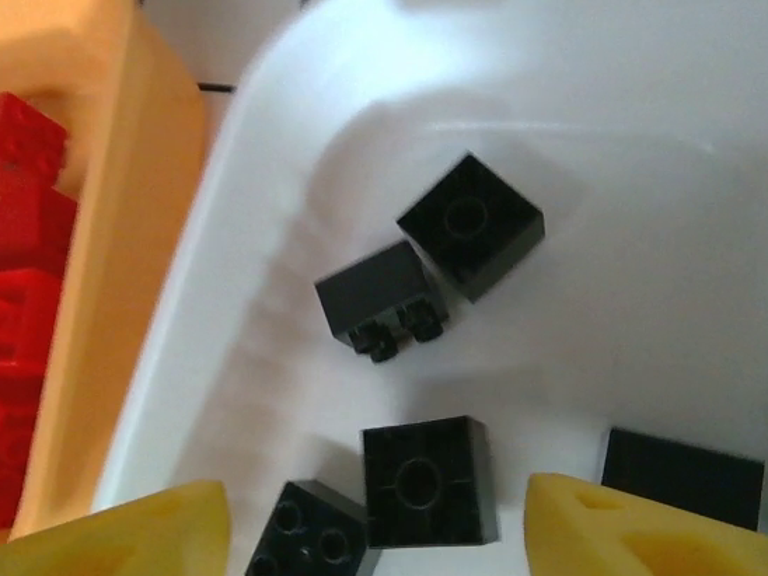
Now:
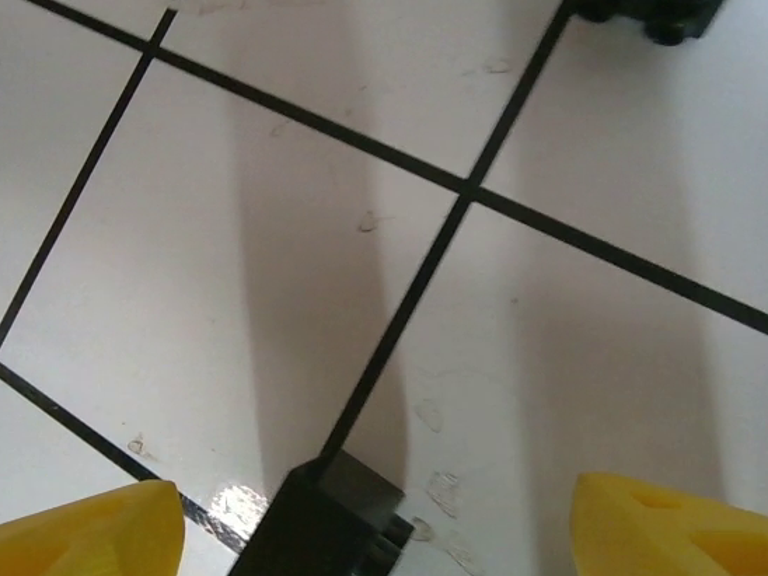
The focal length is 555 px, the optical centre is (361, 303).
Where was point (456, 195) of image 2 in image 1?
out of view
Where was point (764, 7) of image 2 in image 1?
out of view
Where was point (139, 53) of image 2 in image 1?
out of view
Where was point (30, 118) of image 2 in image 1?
out of view
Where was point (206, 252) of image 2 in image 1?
out of view
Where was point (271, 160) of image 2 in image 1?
out of view
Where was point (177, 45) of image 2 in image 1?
out of view
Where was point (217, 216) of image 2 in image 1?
out of view
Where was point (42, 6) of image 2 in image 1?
out of view
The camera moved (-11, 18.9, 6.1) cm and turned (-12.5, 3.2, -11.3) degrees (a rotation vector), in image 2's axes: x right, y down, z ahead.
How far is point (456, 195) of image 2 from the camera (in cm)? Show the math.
Same point in image 1: out of view, so can't triangulate
Estimated depth ≈ 13.0 cm
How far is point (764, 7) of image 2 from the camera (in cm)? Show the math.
Same point in image 1: out of view, so can't triangulate
Estimated depth ≈ 11.8 cm
